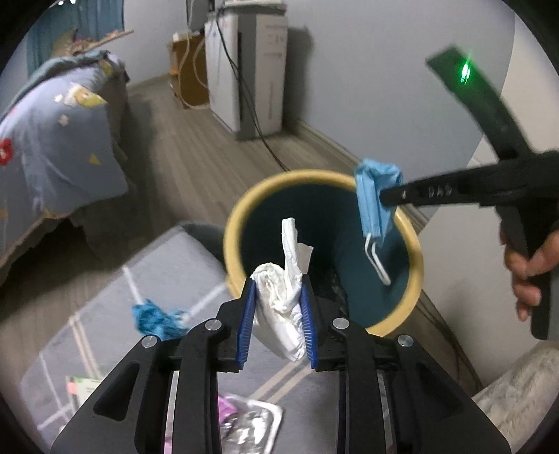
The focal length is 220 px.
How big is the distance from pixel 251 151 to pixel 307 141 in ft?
0.832

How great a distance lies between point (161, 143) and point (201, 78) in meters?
0.566

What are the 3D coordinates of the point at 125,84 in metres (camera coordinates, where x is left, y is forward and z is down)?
(1.382, 1.203, -1.304)

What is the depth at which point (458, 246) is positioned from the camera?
35.4cm

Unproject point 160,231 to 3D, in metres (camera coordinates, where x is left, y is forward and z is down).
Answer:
(0.355, 0.570, 0.002)

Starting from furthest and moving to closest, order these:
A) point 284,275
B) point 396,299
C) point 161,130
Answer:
point 161,130
point 396,299
point 284,275

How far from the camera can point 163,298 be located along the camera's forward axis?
0.743 ft

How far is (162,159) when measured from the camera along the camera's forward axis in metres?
0.793

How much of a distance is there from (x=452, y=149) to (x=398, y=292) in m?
0.442

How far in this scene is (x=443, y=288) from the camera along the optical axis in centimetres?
42.0

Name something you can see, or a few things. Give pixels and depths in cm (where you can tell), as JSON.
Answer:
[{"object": "rug", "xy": [160, 273], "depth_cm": 24.5}, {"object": "packets", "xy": [252, 422]}]

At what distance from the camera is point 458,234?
34.5 centimetres

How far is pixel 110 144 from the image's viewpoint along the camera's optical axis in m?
0.359

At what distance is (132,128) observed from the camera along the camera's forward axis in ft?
3.359

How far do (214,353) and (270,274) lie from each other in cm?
7.1

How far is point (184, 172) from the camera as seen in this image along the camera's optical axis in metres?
0.739

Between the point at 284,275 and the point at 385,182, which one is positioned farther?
the point at 385,182

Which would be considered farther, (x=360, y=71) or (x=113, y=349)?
(x=360, y=71)
